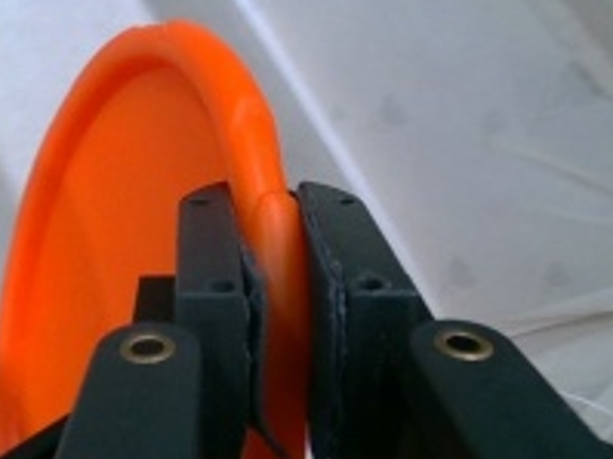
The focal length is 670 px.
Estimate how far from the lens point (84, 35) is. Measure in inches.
The camera is 14 inches from point (84, 35).
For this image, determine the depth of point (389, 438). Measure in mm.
Maybe 82 millimeters.
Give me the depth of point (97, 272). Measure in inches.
Around 8 inches.
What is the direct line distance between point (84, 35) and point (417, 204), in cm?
It comes to 21 centimeters.
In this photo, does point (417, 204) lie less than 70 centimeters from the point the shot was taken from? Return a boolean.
True
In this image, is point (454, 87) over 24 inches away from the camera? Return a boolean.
False
